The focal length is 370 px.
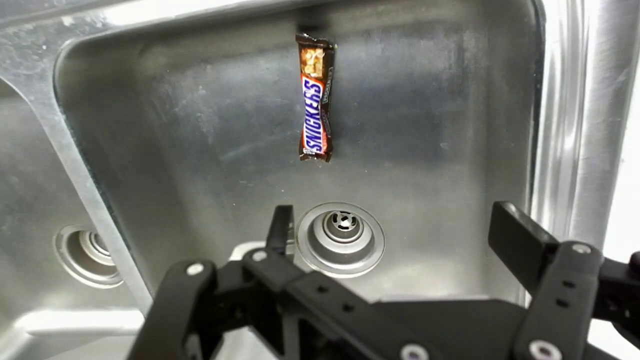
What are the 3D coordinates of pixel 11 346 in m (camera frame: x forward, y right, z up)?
(0.576, -0.488, -0.259)

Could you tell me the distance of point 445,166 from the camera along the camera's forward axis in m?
0.382

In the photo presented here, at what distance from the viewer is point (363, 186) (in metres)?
0.412

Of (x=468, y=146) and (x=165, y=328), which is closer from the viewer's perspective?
(x=165, y=328)

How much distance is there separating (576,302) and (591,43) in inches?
7.96

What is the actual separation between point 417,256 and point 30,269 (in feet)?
1.798

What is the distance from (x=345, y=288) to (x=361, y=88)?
299 millimetres

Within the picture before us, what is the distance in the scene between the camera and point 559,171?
25.9cm

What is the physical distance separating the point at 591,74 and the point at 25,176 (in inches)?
22.80

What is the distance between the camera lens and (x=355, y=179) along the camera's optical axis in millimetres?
410

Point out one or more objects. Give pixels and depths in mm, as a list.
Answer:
- brown packet [315, 100]: 362 mm
- drain [340, 240]: 466 mm

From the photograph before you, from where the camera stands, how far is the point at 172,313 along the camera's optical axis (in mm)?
91

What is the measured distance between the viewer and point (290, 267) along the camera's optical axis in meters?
0.108

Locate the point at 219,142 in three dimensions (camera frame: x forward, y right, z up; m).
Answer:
(0.410, -0.115, 0.043)

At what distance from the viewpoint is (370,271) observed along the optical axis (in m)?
0.472

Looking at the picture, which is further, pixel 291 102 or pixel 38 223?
pixel 38 223

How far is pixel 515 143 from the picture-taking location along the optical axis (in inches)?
11.29
